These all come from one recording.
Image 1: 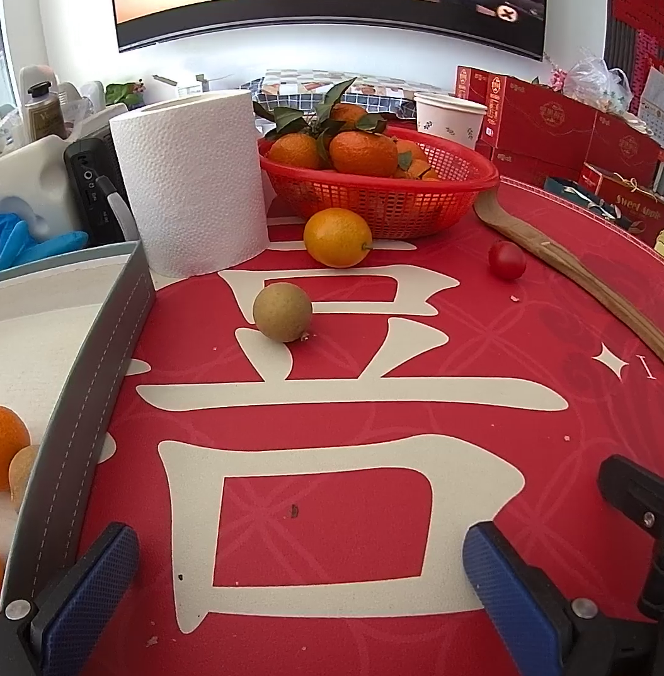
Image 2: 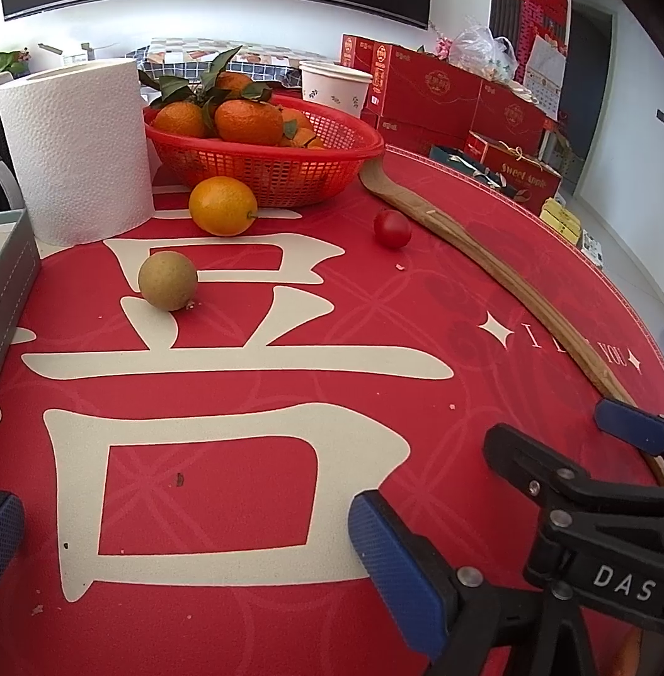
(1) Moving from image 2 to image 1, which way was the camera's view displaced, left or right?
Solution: Left.
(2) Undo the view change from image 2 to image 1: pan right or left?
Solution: Right.
